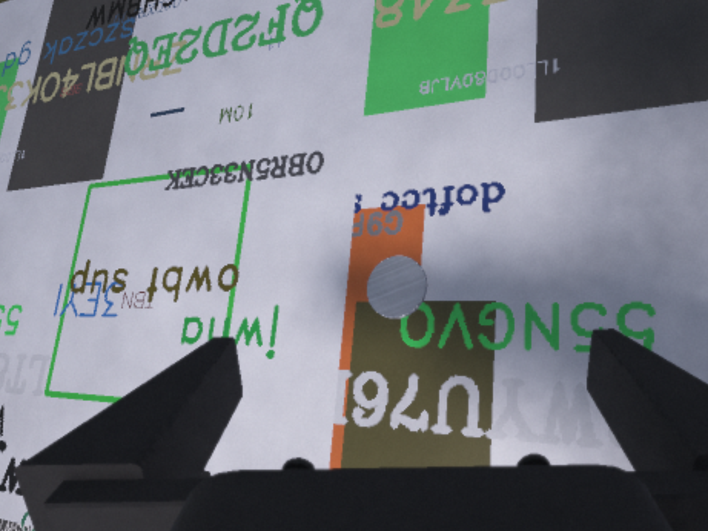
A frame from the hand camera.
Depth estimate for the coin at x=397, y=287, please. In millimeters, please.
199 mm
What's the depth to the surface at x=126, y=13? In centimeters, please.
32.7 cm
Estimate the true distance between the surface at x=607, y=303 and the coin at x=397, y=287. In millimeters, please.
74 mm
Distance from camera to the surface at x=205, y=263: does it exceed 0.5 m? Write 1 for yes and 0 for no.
0
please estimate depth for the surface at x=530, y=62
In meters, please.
0.201 m
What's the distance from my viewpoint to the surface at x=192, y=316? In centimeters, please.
24.4 cm
